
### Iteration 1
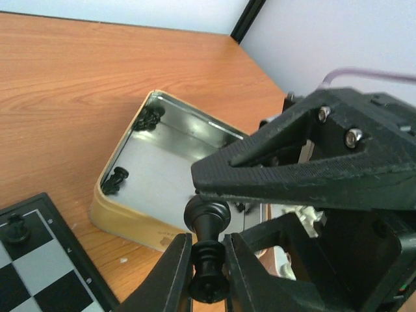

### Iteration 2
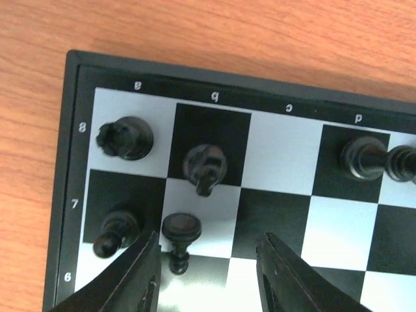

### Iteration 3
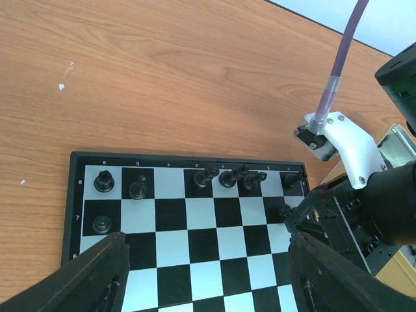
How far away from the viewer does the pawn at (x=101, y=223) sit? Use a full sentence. The z-distance from the camera to the pawn at (x=101, y=223) is 21.7 cm.
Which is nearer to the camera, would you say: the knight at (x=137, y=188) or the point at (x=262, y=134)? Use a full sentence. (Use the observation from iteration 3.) For the knight at (x=137, y=188) versus the point at (x=262, y=134), closer to the camera is the knight at (x=137, y=188).
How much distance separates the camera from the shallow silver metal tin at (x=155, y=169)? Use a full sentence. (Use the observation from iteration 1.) The shallow silver metal tin at (x=155, y=169) has a depth from the camera of 32.8 cm.
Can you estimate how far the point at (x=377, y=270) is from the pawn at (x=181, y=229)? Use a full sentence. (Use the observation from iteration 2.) distance from the pawn at (x=181, y=229) to the point at (x=377, y=270) is roughly 9.3 cm
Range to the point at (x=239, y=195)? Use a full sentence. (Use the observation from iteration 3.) The camera is separated from the point at (x=239, y=195) by 28.8 cm.
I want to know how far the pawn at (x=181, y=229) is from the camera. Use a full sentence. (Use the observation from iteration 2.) The pawn at (x=181, y=229) has a depth from the camera of 10.0 cm.
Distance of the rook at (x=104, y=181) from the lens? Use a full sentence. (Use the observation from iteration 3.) Along the camera's viewing axis, the rook at (x=104, y=181) is 21.6 cm out.
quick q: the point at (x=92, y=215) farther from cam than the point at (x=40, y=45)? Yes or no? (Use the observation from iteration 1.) No.
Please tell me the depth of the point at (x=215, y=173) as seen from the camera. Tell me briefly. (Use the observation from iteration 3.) The depth at the point at (x=215, y=173) is 24.3 cm.
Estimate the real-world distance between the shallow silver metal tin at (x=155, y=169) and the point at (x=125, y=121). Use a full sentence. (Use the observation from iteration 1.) Taking depth into account, the shallow silver metal tin at (x=155, y=169) and the point at (x=125, y=121) are 8.9 cm apart.
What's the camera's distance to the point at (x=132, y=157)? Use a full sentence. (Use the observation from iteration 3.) The range from the camera to the point at (x=132, y=157) is 25.6 cm.
